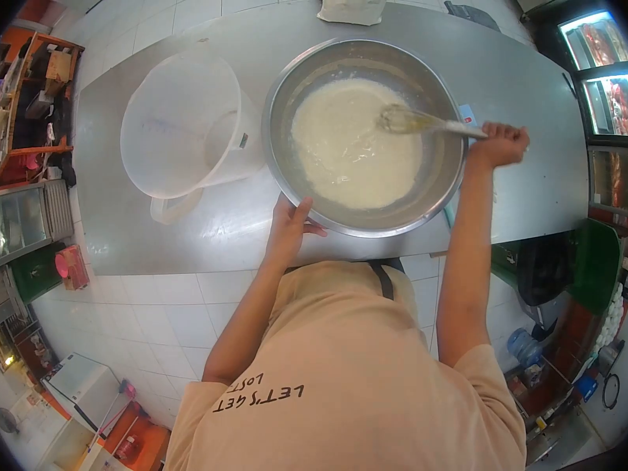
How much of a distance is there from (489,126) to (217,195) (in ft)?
1.897

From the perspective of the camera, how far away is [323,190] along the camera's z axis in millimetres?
502

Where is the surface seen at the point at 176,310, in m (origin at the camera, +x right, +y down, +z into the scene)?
(-0.992, 0.541, 1.482)

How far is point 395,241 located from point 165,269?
2.167 feet

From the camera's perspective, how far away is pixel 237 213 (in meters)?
0.535

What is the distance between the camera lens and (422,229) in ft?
2.172

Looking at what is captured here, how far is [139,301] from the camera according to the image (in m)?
1.469

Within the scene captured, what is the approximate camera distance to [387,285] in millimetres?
437

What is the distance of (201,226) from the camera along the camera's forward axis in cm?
54.4

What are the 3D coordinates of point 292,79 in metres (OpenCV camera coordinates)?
(-0.038, -0.276, 0.361)

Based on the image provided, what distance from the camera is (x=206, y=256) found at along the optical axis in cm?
56.0

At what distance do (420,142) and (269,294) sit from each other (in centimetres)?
44.7

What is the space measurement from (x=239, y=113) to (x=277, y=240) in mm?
198

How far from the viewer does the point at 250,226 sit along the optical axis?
1.784 feet

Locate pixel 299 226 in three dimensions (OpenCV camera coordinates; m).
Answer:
(-0.023, -0.014, 0.376)

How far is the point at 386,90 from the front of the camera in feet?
1.491

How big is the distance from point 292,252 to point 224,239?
25.1cm
